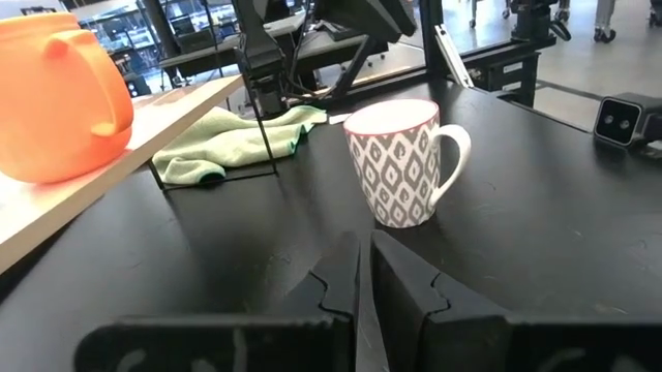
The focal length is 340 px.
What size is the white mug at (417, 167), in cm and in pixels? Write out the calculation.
Actual size ≈ 11.7 cm
Endpoints: (395, 100), (433, 214)
Apparent size = sqrt((433 - 395)^2 + (214 - 100)^2) = 120 px
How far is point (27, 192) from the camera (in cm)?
22.0
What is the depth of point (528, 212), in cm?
30.4
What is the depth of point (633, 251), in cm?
24.1
